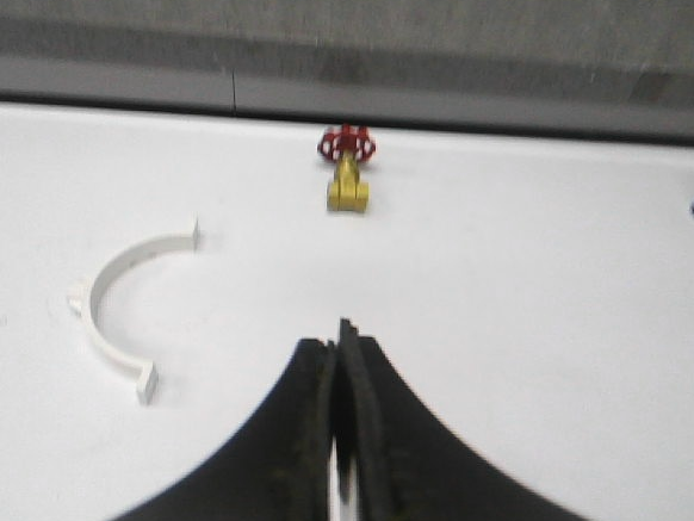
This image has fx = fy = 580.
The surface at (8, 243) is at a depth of 17 in.
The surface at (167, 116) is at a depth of 22 in.
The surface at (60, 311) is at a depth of 16 in.
